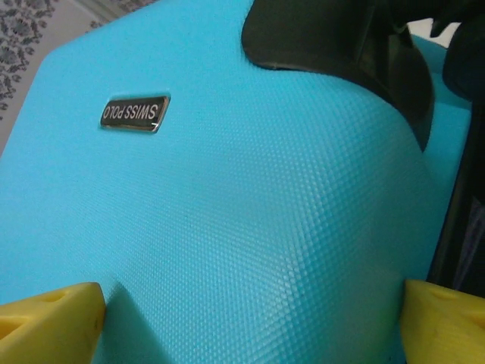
**Question:** How far past the fingertips, in the pointing direction, is the SWISS POLO badge seen at (134, 113) (cm)?
**Answer:** 5.8

**Question:** To center the SWISS POLO badge seen at (134, 113) on the gripper's axis, what sideways and vertical motion is required (cm)? Count right and up as positive.
**Answer:** -4.6, 4.5

